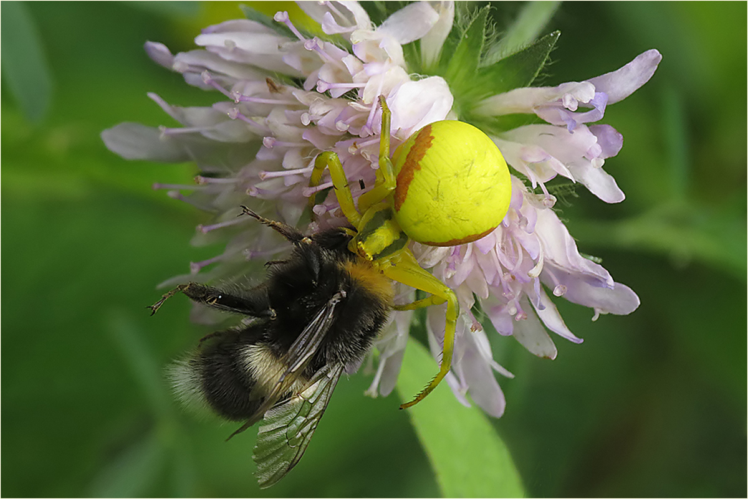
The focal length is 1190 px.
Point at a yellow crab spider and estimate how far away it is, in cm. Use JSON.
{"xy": [424, 209], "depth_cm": 6.7}
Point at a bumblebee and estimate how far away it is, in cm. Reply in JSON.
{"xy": [287, 342], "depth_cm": 6.8}
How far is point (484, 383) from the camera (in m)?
0.081
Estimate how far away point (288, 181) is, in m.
0.073
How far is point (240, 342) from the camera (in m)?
0.070
